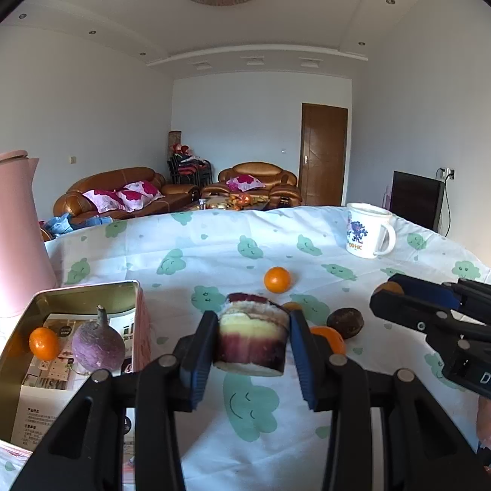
Question: To get the white mug to the dark wrinkled fruit at pixel (346, 321), which way does it have to go in the frame: down or up?
(a) down
(b) up
Answer: (a)

Question: Which way sideways should the white mug move so that it sits halfway across the photo horizontally?
(a) right
(b) left
Answer: (b)

Question: Going by the photo, to move the larger orange at pixel (277, 278) to where the white mug is, would you go right or left?
(a) left
(b) right
Answer: (b)

